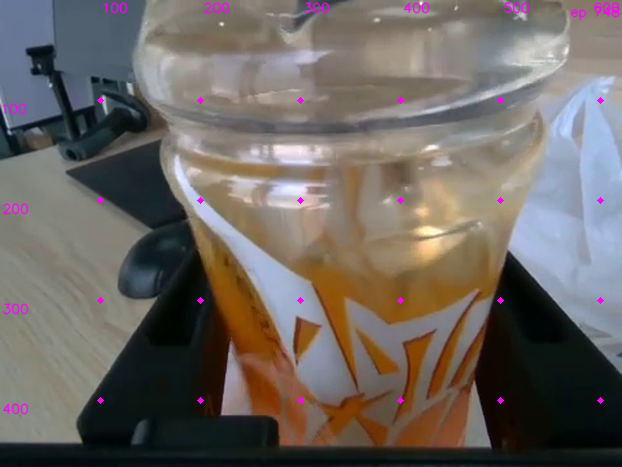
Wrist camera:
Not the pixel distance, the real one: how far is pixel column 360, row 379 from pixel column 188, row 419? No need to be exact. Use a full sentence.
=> Pixel column 360, row 379 and pixel column 188, row 419 sit about 3 centimeters from each other.
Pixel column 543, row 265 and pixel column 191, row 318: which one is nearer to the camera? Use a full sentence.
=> In this photo, of pixel column 543, row 265 and pixel column 191, row 318, the one closer to the camera is pixel column 191, row 318.
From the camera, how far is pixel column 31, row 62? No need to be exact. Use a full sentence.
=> The camera is separated from pixel column 31, row 62 by 88 centimeters.
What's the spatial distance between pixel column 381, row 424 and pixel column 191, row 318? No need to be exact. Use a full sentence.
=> distance from pixel column 381, row 424 to pixel column 191, row 318 is roughly 4 centimeters
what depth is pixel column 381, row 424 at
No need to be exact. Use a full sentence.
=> The depth of pixel column 381, row 424 is 8 centimeters.
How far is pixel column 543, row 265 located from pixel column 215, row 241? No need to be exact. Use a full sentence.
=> The estimated distance from pixel column 215, row 241 to pixel column 543, row 265 is 22 centimeters.
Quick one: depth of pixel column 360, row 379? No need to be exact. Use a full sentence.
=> From the look of it, pixel column 360, row 379 is 8 centimeters from the camera.
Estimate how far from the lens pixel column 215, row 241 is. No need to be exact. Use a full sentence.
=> From the lens, pixel column 215, row 241 is about 8 centimeters away.
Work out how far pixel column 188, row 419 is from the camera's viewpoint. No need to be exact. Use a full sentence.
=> The camera sees pixel column 188, row 419 at a depth of 7 centimeters.
